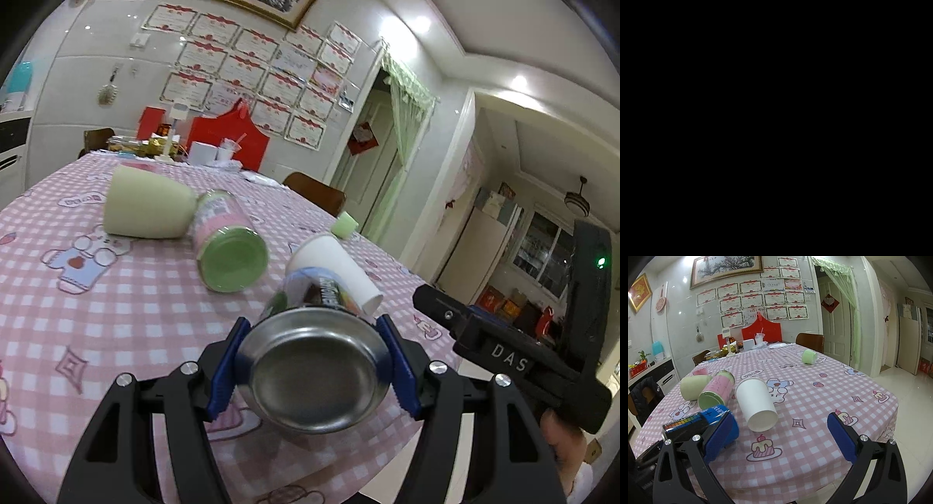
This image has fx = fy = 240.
Tell me if the spot at (254,336) is nearer to the camera than 50 mm. (Y/N) N
what depth is the spot at (474,234) at
Give it in millimeters. Leave out the unit. 2879
Need depth of the metal can at pixel (310,368) from the camera. Give it in millimeters. Leave out the unit. 82
How far is the cream cup at pixel (147,207) to the metal can at pixel (310,368), in millimeters? Leave out the unit. 226
Along the optical axis, what's the offset from the spot at (411,80) to the spot at (513,235), in millimeters? Leave out the unit. 1110
Depth estimate for the cream cup at pixel (147,207), please. Give it in millimeters. Leave out the unit. 200
Report the depth value at the spot at (390,211). Give it in millimeters. Leave out the unit. 2297
